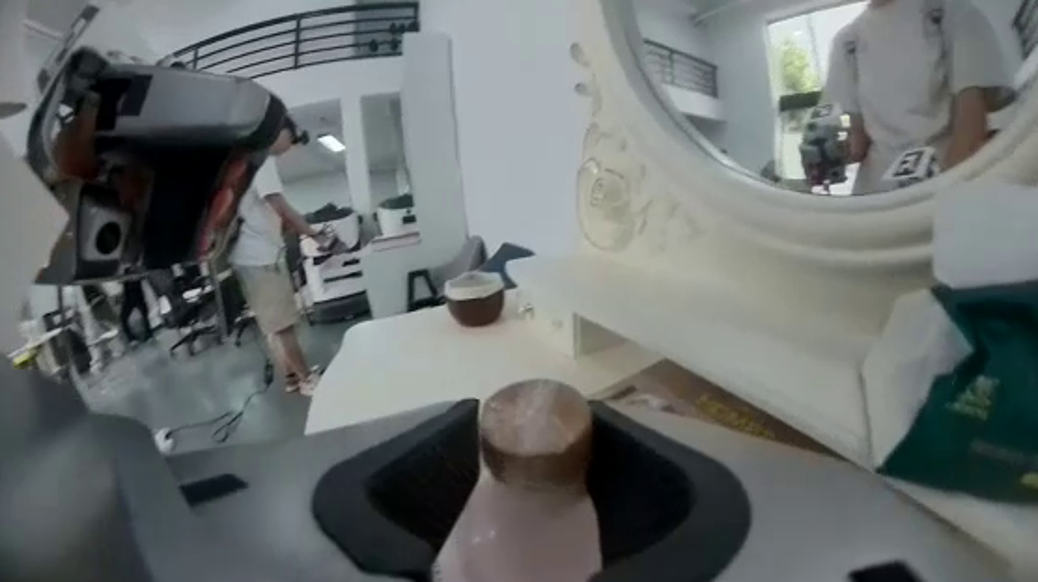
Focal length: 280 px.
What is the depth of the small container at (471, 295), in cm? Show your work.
True size ≈ 8.8 cm
Opposite edges: (447, 299), (503, 299)
Size in pixels = 503 − 447 = 56 px
Depth = focal length × true size / size in pixels = 280 × 8.8 / 56 = 44.0 cm
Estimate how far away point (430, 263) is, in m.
1.50
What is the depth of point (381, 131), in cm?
316.9
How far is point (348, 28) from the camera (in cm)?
254.1
